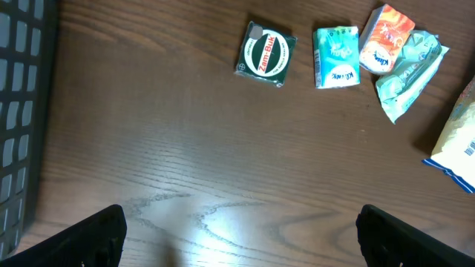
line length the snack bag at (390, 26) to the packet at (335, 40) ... 7 centimetres
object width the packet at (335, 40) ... 5 centimetres
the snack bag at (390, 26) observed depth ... 30 centimetres
